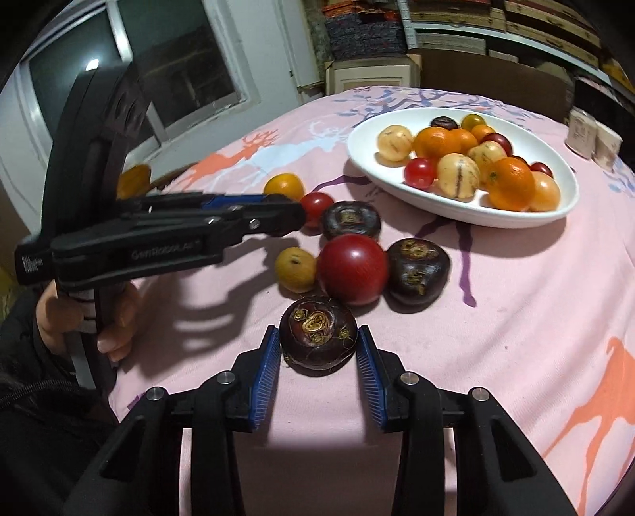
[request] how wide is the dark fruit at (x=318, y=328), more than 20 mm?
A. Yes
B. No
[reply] A.
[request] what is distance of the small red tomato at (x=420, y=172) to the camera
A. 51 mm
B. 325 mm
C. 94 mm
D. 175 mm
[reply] D.
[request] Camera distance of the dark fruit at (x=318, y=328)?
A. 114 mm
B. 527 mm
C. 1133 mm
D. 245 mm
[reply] A.
